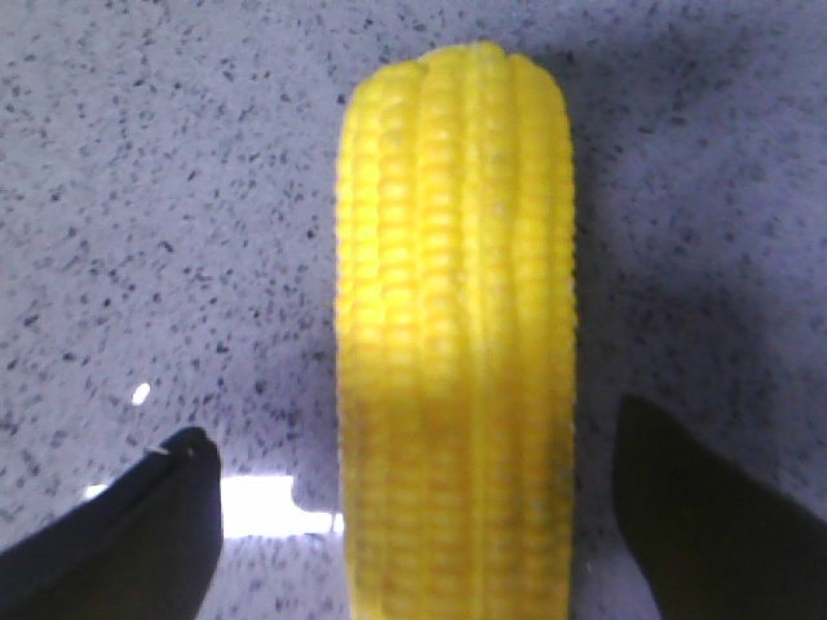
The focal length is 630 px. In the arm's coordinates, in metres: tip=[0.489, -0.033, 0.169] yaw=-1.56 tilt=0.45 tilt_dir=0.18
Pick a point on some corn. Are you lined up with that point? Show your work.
Corn: at (455, 187)
Where the gripper would land: (425, 469)
Error right in the picture ≈ 0.007 m
Error up in the picture ≈ 0.052 m
Picture right, in the arm's axes = (cos(yaw), sin(yaw)) = (cos(-1.56), sin(-1.56)) = (0.011, -1.000)
Picture up, in the arm's axes = (-sin(yaw), cos(yaw)) = (1.000, 0.011)
Move = error right * picture right + error up * picture up = 0.007 * (0.011, -1.000) + 0.052 * (1.000, 0.011) = (0.052, -0.006) m
New position = tip + move = (0.489, -0.033) + (0.052, -0.006) = (0.541, -0.039) m
Distance to move = sqrt(0.052^2 + (-0.006)^2) = 0.052 m
Lined up (within 0.02 m)? 0.052 >= 0.02, so no
